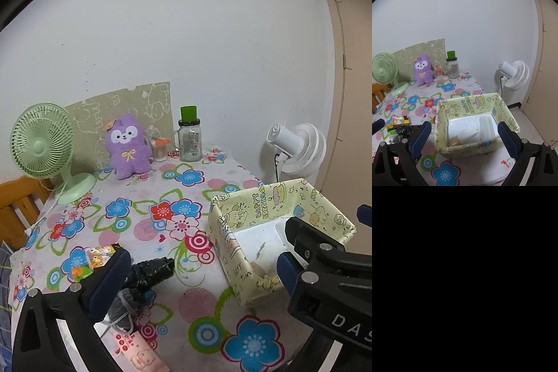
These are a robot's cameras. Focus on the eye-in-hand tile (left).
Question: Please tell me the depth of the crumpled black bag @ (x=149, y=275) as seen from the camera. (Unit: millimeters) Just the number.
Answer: 240

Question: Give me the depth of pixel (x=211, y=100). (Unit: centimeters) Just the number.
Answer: 65.9

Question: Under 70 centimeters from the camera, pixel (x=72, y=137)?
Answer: yes

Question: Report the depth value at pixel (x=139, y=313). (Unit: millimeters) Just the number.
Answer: 207

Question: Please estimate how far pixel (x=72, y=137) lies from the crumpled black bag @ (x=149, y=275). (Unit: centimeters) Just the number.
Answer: 40.9

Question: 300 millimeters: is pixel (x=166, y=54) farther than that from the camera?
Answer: yes

